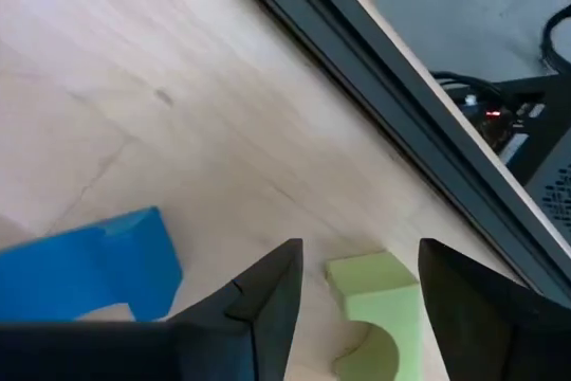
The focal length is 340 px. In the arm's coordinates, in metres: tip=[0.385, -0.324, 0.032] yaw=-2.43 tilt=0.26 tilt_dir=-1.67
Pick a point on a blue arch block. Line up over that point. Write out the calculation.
Blue arch block: at (92, 268)
Spot straight below the gripper: (339, 223)
Error right in the picture ≈ -0.088 m
Error up in the picture ≈ -0.009 m
Picture right, in the arm's axes = (cos(yaw), sin(yaw)) = (cos(-2.43), sin(-2.43)) = (-0.757, -0.653)
Picture up, in the arm's axes = (-sin(yaw), cos(yaw)) = (0.653, -0.757)
Move = error right * picture right + error up * picture up = -0.088 * (-0.757, -0.653) + (-0.009) * (0.653, -0.757) = (0.061, 0.064) m
Target = tip + move = (0.385, -0.324) + (0.061, 0.064) = (0.446, -0.260) m
Length of the move = sqrt(0.061^2 + 0.064^2) = 0.088 m
Lined up before the move (within 0.02 m)? 0.088 >= 0.02, so no
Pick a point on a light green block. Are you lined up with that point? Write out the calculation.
Light green block: at (374, 285)
Spot straight below the gripper: (339, 223)
Error right in the picture ≈ 0.008 m
Error up in the picture ≈ -0.018 m
Picture right, in the arm's axes = (cos(yaw), sin(yaw)) = (cos(-2.43), sin(-2.43)) = (-0.757, -0.653)
Picture up, in the arm's axes = (-sin(yaw), cos(yaw)) = (0.653, -0.757)
Move = error right * picture right + error up * picture up = 0.008 * (-0.757, -0.653) + (-0.018) * (0.653, -0.757) = (-0.018, 0.008) m
Target = tip + move = (0.385, -0.324) + (-0.018, 0.008) = (0.367, -0.316) m
Length of the move = sqrt((-0.018)^2 + 0.008^2) = 0.01970 m
Lined up (within 0.02 m)? 0.01970 < 0.02, so yes
